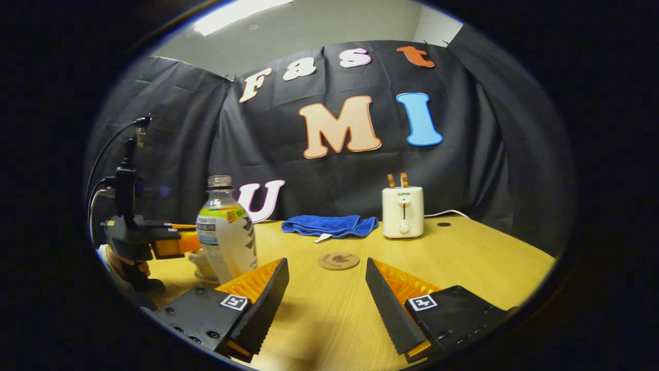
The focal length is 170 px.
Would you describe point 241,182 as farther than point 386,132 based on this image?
Yes

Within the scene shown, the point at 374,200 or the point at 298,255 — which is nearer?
the point at 298,255

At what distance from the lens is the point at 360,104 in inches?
27.78

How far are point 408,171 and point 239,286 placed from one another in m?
0.72

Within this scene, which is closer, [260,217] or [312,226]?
[312,226]

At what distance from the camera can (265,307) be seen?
7.0 centimetres

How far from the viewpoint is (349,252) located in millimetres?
413

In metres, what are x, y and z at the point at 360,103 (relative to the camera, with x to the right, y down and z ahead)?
(0.146, -0.482, 0.707)

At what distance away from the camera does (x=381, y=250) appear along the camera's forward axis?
0.40m

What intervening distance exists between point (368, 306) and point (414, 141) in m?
0.70

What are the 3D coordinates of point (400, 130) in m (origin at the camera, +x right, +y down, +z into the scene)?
(0.316, -0.303, 0.650)

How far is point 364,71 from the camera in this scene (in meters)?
0.68

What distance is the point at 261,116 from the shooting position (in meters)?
0.88

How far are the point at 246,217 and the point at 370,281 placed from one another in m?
0.14

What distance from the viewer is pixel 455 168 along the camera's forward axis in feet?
1.86

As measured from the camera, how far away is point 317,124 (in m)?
0.79

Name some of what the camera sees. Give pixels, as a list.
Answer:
- wooden counter (463, 257)

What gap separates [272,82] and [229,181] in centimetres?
111.6
